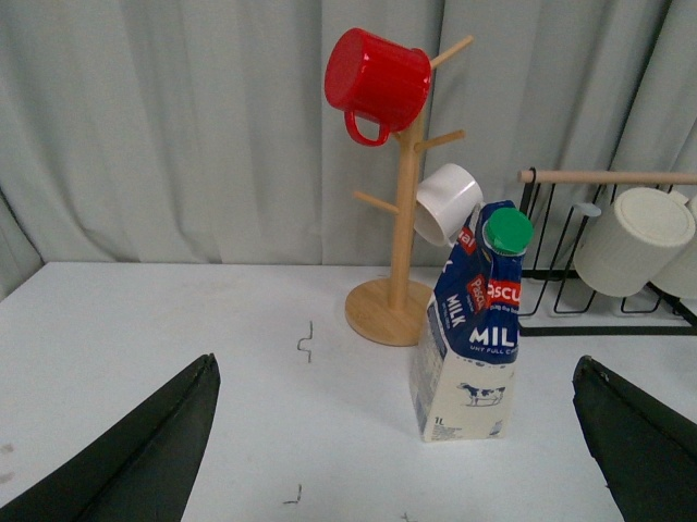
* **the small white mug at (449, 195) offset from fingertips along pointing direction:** 35 cm.
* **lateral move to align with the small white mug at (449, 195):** Right 10 cm.
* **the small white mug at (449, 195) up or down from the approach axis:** Down.
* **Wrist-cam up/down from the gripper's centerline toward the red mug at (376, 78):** Up.
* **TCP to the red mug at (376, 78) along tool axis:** 30 cm.
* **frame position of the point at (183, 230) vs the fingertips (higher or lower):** Higher.
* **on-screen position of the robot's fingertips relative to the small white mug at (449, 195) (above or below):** Below.
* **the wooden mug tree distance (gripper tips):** 42 cm.
